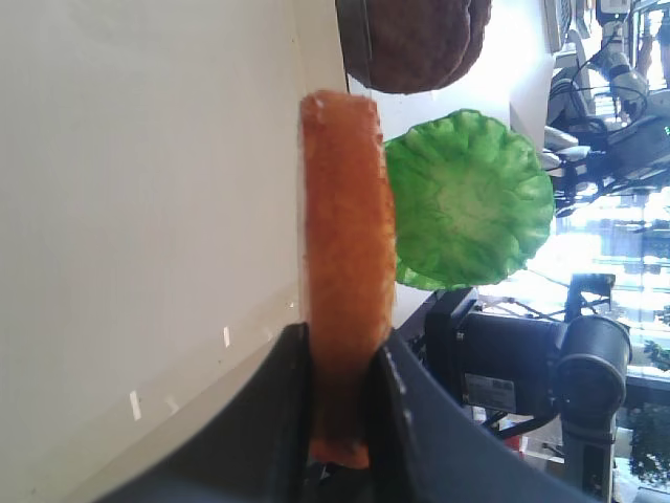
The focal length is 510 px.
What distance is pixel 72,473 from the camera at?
196 mm
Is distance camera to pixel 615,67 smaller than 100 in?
Yes
